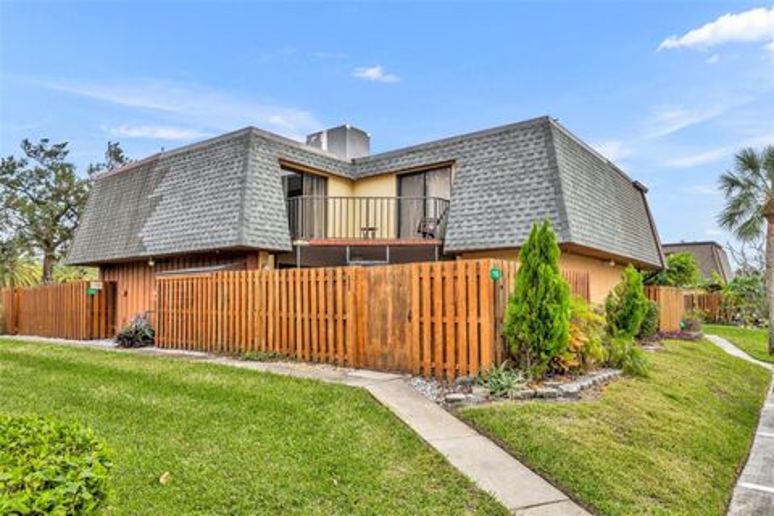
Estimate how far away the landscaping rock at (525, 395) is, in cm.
679.3
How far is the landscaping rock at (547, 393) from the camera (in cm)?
681.6
